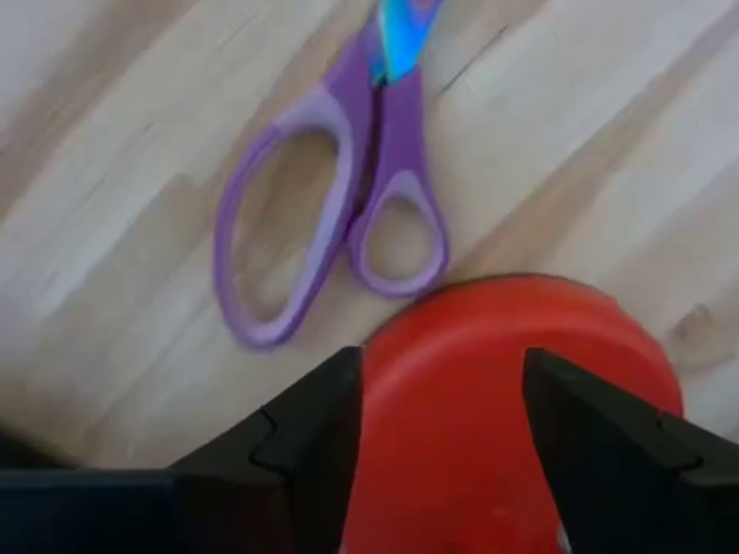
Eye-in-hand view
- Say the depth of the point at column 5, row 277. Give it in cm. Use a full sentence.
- The estimated depth of the point at column 5, row 277 from the camera is 17.0 centimeters.
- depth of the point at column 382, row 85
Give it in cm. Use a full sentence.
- By my estimate, the point at column 382, row 85 is 15.0 centimeters from the camera.
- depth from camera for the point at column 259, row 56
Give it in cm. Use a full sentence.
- In camera coordinates, the point at column 259, row 56 has a depth of 15.0 centimeters.
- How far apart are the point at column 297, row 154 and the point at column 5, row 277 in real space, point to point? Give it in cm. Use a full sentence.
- The direct distance between the point at column 297, row 154 and the point at column 5, row 277 works out to 10.5 centimeters.
